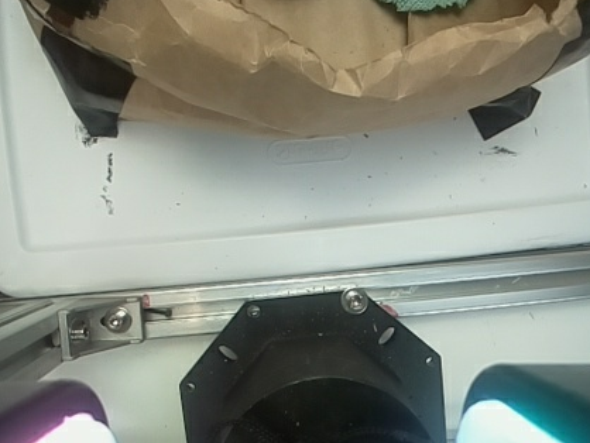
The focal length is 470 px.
What's the depth to the aluminium rail near (405, 289)?
I'd estimate 284 mm.

Tell me the distance from the viewpoint to the spot at (23, 144).
Depth: 271 mm.

What distance is the white tray near (308, 203) from the camera at?
283 mm from the camera.

Is the spot at (336, 30) in excess of 500 mm from the lens? Reply YES or NO.
NO

